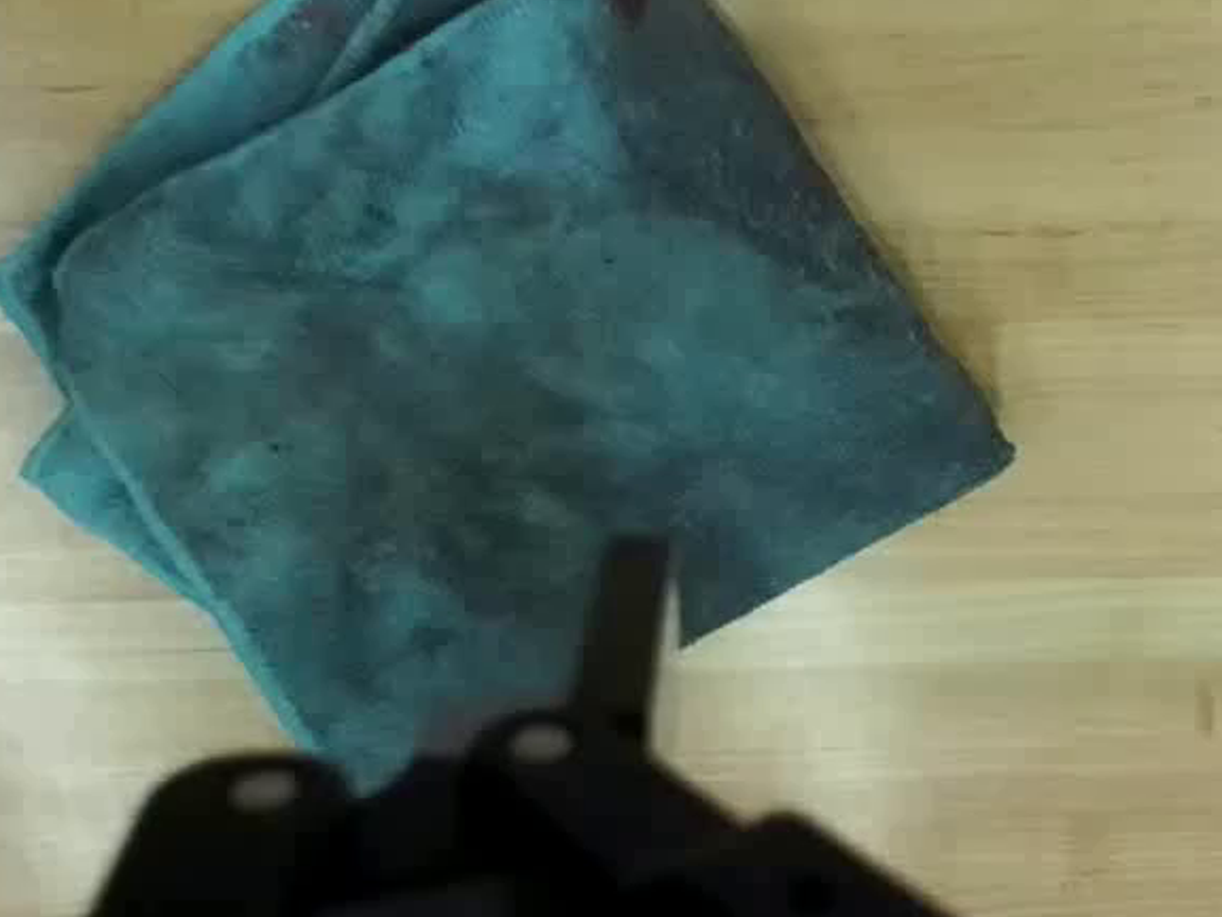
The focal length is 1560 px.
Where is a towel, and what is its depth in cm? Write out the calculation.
Location: (457, 306)
Edge pixels: (142, 564), (789, 119)
Size in the image = √((789 − 142)² + (564 − 119)²) = 785 px
True size ≈ 21.1 cm
Distance from the camera = focal length × true size ÷ size in the image = 1560 × 21.1 ÷ 785 = 41.9 cm
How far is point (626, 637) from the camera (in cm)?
13.8
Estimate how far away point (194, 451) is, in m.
0.403
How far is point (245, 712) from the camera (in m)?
0.464
